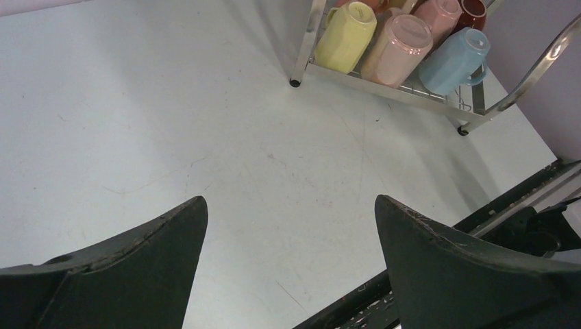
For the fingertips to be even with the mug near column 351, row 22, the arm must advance 0.39 meters.
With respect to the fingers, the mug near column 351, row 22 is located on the right.
